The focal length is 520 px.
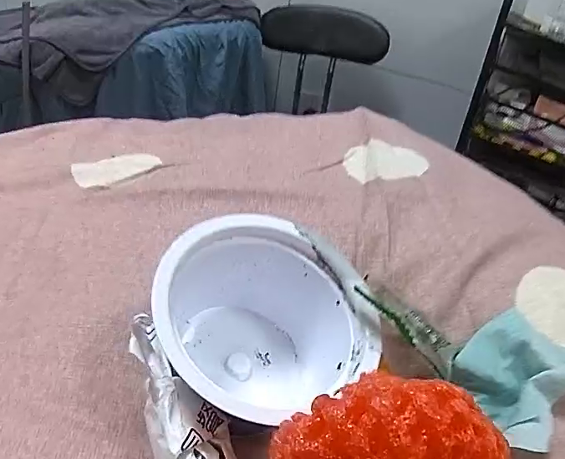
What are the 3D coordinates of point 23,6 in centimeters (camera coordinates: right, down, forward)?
(-42.9, -38.9, 71.5)

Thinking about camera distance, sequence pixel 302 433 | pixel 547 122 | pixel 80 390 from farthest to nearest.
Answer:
pixel 547 122
pixel 80 390
pixel 302 433

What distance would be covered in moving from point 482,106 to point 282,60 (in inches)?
27.88

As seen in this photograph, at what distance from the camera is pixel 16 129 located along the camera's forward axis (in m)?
0.85

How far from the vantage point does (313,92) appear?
4.243 ft

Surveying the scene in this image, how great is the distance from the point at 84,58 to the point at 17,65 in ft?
0.42

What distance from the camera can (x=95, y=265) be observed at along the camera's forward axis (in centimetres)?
27.3

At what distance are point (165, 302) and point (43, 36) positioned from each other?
0.80 m

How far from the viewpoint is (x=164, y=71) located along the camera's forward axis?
874 millimetres

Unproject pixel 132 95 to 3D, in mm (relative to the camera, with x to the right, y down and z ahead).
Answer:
(-262, -241, 854)

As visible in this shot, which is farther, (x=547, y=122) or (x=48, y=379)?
(x=547, y=122)

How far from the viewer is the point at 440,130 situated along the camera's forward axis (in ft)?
4.18

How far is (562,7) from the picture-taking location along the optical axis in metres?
0.75

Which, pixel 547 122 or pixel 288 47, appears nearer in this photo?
pixel 547 122

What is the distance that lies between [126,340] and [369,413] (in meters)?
0.16

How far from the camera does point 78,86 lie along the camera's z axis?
0.80m

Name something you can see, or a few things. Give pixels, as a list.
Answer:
- red net [386,445]

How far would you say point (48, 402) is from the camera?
0.20 meters
